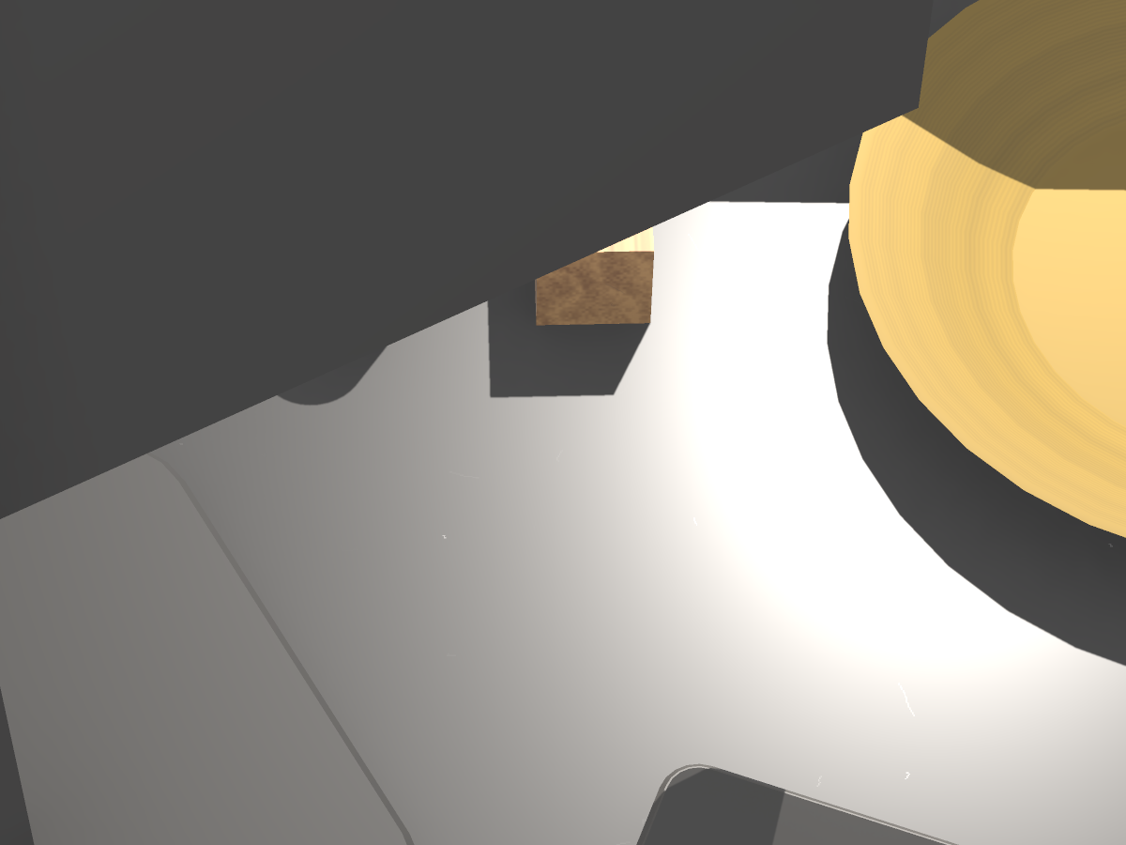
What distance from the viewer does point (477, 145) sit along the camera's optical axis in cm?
76.4

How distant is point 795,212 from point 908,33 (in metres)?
0.164

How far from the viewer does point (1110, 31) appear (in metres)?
1.003

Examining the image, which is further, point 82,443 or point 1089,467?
point 1089,467

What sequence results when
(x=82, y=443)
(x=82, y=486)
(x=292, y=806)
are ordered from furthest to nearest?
(x=82, y=486), (x=292, y=806), (x=82, y=443)

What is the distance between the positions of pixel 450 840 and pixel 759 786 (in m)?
0.076

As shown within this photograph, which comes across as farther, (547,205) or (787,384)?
(787,384)

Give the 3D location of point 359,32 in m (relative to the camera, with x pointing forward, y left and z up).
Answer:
(0.716, 0.041, 0.078)

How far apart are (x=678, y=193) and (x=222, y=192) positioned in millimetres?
131

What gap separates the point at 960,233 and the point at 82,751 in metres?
0.278

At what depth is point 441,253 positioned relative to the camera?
0.786 m

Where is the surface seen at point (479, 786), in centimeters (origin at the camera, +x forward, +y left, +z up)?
(87.1, 2.1, -8.9)

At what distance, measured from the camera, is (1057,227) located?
973 millimetres

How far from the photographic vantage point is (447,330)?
955 mm

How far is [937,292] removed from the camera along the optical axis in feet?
3.107

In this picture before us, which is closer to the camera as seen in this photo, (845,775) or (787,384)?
(845,775)

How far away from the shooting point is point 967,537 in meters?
0.917

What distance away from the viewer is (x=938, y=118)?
3.211ft

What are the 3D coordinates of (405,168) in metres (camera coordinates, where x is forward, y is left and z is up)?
(0.757, 0.033, 0.054)

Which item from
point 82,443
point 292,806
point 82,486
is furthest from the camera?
point 82,486

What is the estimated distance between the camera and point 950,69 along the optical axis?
38.82 inches

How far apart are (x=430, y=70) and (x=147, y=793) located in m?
0.214

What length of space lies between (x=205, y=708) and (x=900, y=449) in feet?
0.644
